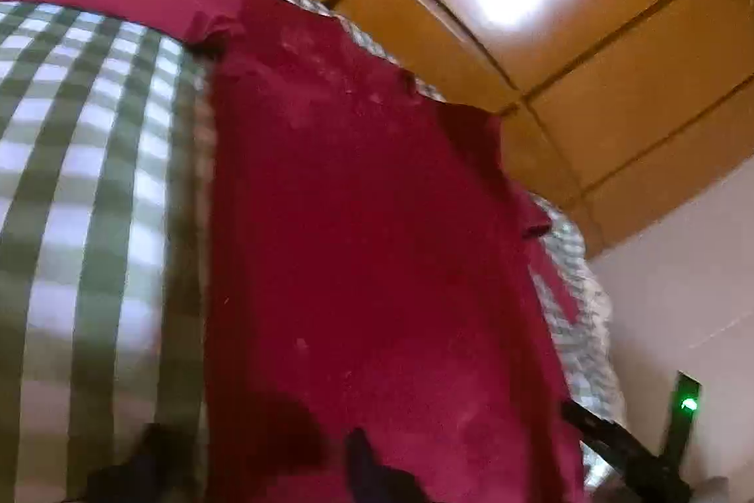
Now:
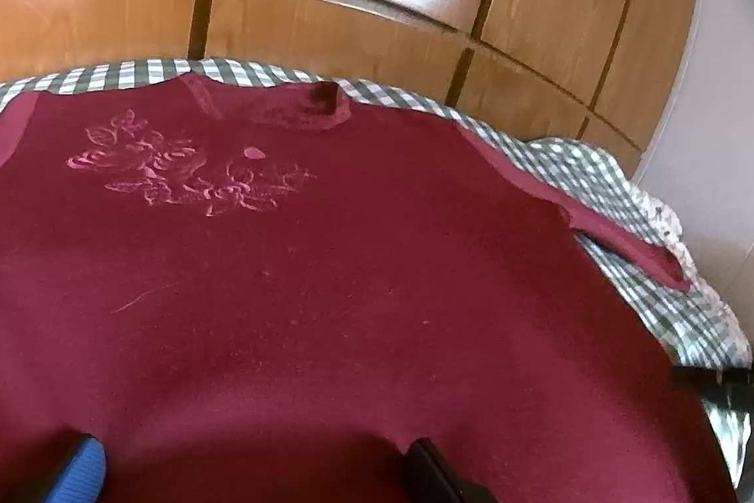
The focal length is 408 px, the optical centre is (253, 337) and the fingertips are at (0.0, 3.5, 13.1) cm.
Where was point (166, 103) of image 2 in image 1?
[323, 34]
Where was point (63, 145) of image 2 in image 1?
[272, 27]
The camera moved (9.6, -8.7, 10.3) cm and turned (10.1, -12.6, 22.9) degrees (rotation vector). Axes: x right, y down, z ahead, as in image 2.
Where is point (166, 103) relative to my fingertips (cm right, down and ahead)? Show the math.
In image 1: (323, 34)
Lens distortion: large, but it mostly cancels out here
Corrected for the turn = (323, 34) rotated by (-10.1, 12.6, -22.9) degrees = (301, 106)
Shift in x = 301 − 166 = 135 px
Pixels from centre = 301 − 253 = 48 px
Depth = (focal length × move right − pixels from centre × move ahead) / shift = (408 × 9.6 − 48 × 10.3) / 135 = (3916.8 − 494.4) / 135 = 3422.4 / 135 = 25.4 cm
Right of the camera ≈ -6.3 cm
Down from the camera ≈ -16.8 cm
Offset = (right, down, depth) − fingertips = (-6.3, -16.8, 25.4) − (0.0, 3.5, 13.1) = (-6.3, -20.3, 12.3) cm
Would closing now pinch that exact spot? no
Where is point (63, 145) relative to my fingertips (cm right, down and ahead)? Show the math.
In image 1: (272, 27)
Lens distortion: large, but it mostly cancels out here
Corrected for the turn = (272, 27) rotated by (-10.1, 12.6, -22.9) degrees = (257, 124)
Shift in x = 257 − 63 = 194 px
Pixels from centre = 257 − 253 = 4 px
Depth = (focal length × move right − pixels from centre × move ahead) / shift = (408 × 9.6 − 4 × 10.3) / 194 = (3916.8 − 41.2) / 194 = 3875.6 / 194 = 20.0 cm
Right of the camera ≈ -11.1 cm
Down from the camera ≈ -11.2 cm
Offset = (right, down, depth) − fingertips = (-11.1, -11.2, 20.0) − (0.0, 3.5, 13.1) = (-11.1, -14.7, 6.9) cm
Would closing now pinch that exact spot? no
